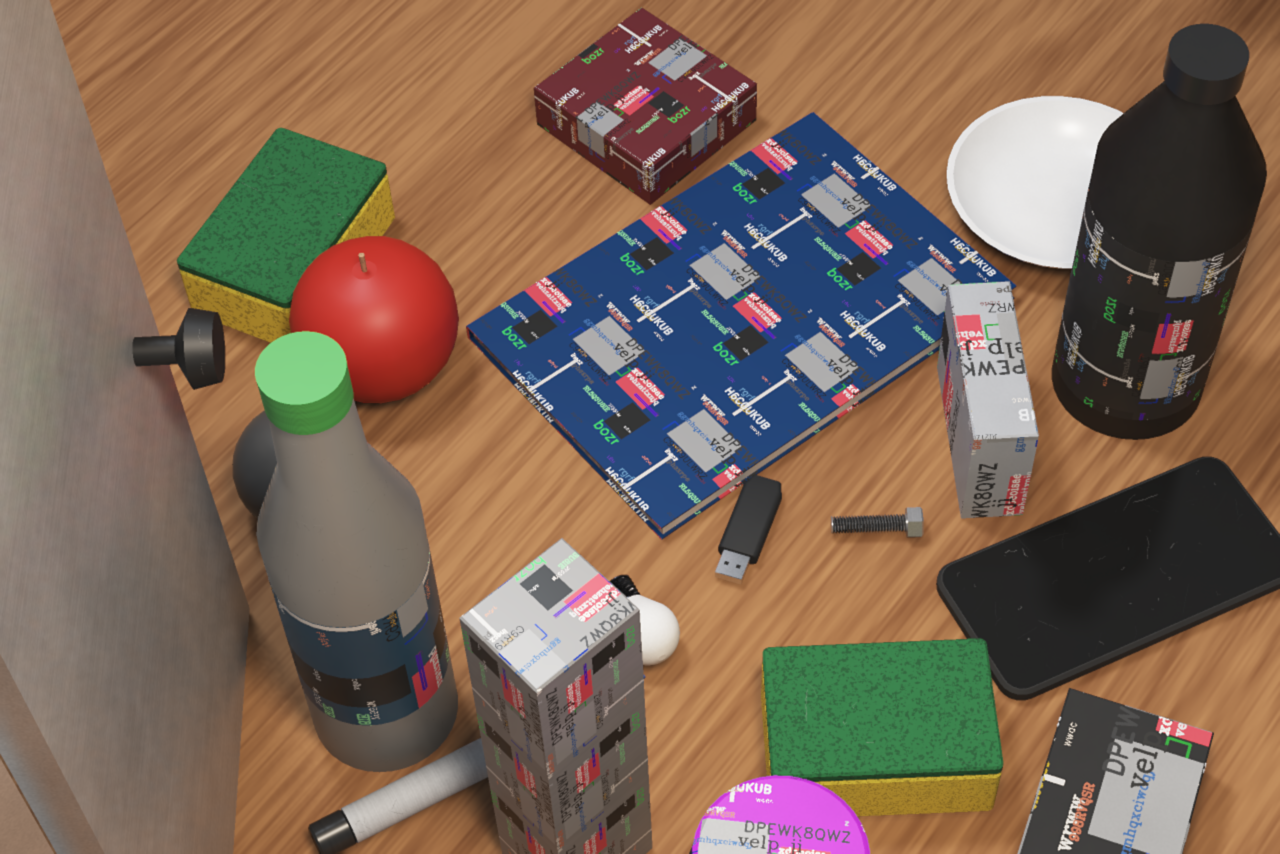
| front-most of the bottle near (350, 568), the bolt near (882, 523) | The bottle |
| distance from camera to the point at (986, 489) | 94 cm |
| the plug near (748, 527) range from camera | 95 cm |
| the bolt near (882, 523) / the point at (213, 627) distance | 29 cm |
| depth of the point at (1210, 538) | 94 cm |
| the point at (1117, 87) range from camera | 111 cm |
| further back: the point at (136, 557) or the bowl near (1029, 175) | The bowl near (1029, 175) |
| estimated 3D distance, the bottle near (350, 568) to the plug near (748, 527) | 23 cm |
